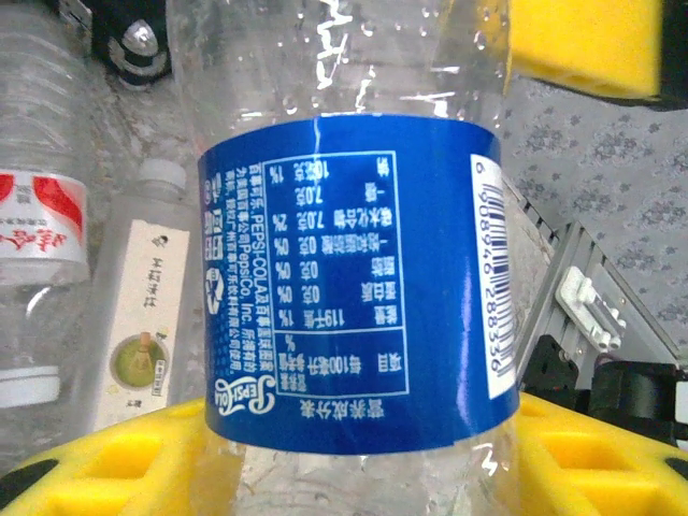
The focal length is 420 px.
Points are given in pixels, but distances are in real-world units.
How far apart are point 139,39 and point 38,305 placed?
0.182 meters

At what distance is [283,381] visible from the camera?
5.6 cm

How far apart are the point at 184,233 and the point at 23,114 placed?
0.347 feet

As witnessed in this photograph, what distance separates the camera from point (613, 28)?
5.10 inches

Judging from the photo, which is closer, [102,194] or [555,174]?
[102,194]

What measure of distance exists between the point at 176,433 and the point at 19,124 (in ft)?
0.790

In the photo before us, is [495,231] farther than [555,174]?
No

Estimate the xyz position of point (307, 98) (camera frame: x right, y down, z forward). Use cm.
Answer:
(-0.6, -2.4, 6.2)

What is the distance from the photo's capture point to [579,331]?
547 mm

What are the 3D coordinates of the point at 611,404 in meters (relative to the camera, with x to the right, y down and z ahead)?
(0.221, 0.123, 0.352)

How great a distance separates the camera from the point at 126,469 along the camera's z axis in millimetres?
71

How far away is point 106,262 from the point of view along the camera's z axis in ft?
0.780

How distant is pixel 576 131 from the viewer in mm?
547

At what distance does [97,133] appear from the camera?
0.306 m

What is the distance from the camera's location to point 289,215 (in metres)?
0.057

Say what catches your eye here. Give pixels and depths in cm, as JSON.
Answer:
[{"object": "blue-label bottle", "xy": [344, 291], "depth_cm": 5.5}]

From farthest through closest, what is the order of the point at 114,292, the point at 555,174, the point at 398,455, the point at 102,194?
the point at 555,174 > the point at 102,194 > the point at 114,292 > the point at 398,455

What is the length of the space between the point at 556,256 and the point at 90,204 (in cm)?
54.8
